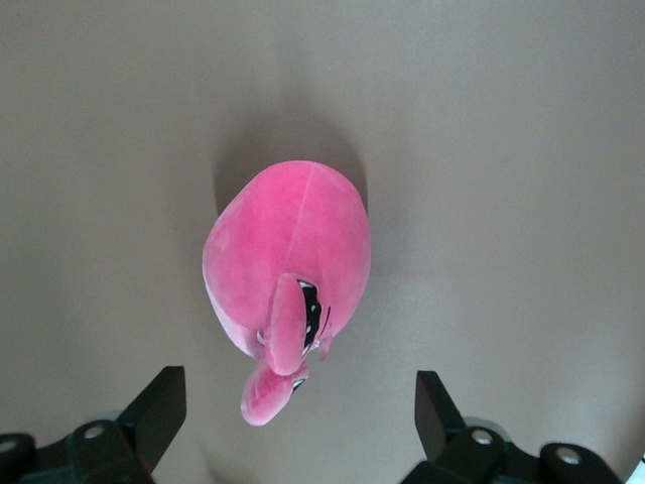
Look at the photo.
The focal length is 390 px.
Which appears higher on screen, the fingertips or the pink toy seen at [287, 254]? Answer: the pink toy seen at [287, 254]
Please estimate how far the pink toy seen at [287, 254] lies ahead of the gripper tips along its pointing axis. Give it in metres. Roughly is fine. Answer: 0.12 m
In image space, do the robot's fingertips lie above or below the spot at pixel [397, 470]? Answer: above
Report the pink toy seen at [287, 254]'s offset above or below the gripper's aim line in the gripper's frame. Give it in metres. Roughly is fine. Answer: 0.05 m up
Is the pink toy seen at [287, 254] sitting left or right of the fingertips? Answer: left
